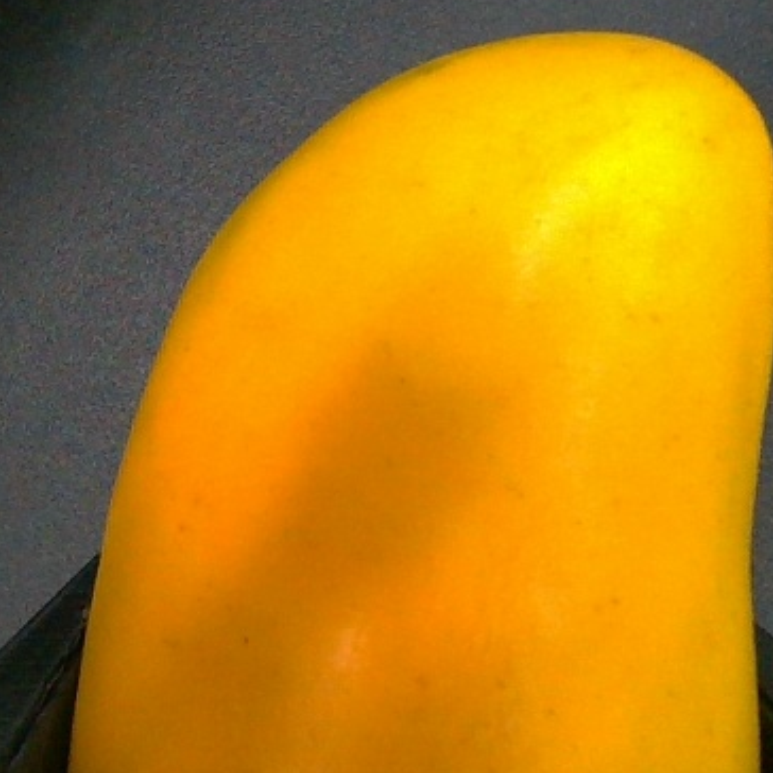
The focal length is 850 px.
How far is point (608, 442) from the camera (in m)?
0.06
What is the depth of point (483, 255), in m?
0.06
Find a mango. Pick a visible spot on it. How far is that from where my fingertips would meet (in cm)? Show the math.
Where the fingertips would meet: at (349, 574), depth ~ 10.0 cm
Mango: at (453, 461), depth ~ 6.1 cm
Forward = object depth - fingertip depth = 6.1 - 10.0 = -3.9 cm
Right of the fingertips ~ 0.4 cm
Down from the fingertips ~ -1.7 cm
Straight-line distance = sqrt(forward**2 + right**2 + down**2) = sqrt((-3.9)**2 + 0.4**2 + (-1.7)**2) = 4.3 cm
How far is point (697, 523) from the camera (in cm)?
6.3
